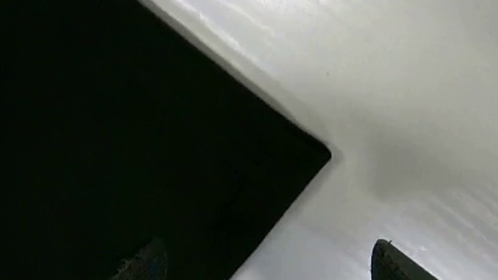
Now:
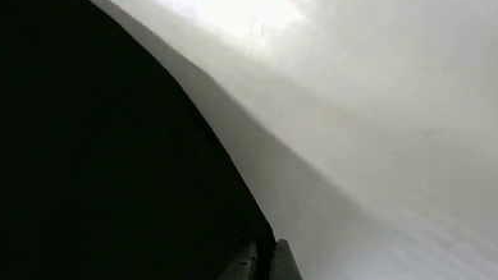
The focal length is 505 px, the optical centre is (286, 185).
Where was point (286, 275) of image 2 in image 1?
on the gripper
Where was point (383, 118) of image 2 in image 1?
out of view
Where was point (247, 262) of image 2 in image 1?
on the gripper
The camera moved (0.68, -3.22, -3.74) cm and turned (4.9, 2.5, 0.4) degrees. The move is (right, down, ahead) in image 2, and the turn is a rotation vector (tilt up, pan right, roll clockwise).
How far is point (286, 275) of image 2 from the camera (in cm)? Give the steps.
Same point in image 1: it moves with the camera, so can't triangulate
Depth by eye ≈ 11.1 cm
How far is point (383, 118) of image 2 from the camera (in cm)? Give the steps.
Same point in image 1: out of view, so can't triangulate
Depth by eye ≈ 17.1 cm
